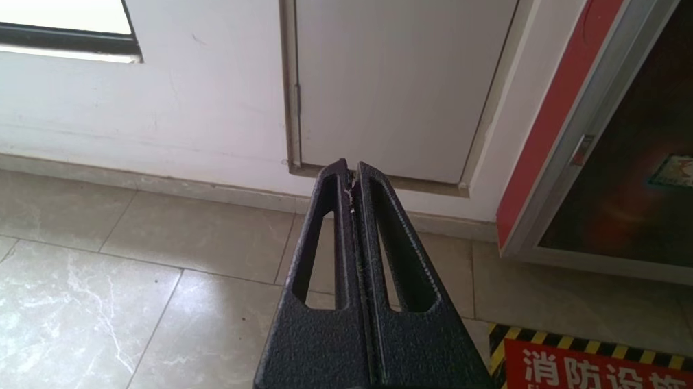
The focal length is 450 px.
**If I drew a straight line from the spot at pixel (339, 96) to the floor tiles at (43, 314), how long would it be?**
roughly 1.05 metres

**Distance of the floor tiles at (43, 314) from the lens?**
roughly 1.22 metres

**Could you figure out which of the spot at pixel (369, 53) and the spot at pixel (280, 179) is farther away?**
the spot at pixel (280, 179)

